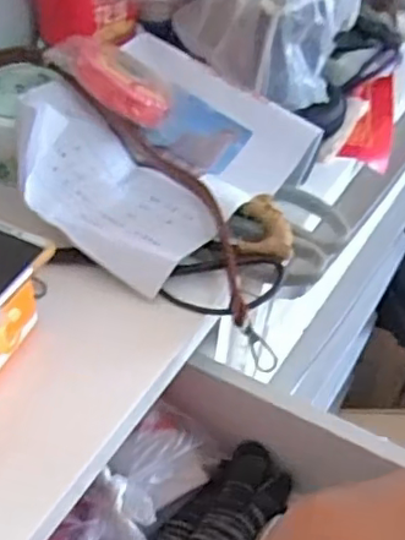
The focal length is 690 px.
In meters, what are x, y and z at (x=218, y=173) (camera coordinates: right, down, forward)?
(0.010, -0.071, 0.568)

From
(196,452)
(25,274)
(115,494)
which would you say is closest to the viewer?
(25,274)

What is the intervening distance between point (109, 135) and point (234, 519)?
12.15 inches

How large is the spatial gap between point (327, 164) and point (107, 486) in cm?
32.6

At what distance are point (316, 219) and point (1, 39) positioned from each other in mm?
291

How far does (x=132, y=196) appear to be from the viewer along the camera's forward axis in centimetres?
52.9

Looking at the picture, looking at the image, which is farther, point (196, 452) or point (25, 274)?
point (196, 452)

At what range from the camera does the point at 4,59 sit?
1.863ft

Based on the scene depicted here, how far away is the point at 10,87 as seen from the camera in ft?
1.86

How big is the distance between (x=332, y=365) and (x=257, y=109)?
2.001ft

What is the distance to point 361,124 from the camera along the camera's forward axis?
2.137 feet

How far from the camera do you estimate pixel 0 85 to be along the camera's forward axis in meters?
0.57

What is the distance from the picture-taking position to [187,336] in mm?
482

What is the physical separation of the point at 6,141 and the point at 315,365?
0.67 meters

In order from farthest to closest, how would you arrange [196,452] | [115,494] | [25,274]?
[196,452], [115,494], [25,274]

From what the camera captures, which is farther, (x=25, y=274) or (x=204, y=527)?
(x=204, y=527)

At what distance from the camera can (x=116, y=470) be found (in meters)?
0.48

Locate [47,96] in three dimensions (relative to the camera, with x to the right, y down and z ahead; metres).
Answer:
(-0.120, -0.129, 0.548)

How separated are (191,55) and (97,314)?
0.816 ft

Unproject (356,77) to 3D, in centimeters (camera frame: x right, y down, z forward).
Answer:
(12.5, -15.6, 65.4)

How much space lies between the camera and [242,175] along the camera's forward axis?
22.22 inches

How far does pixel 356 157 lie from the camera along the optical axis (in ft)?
2.08
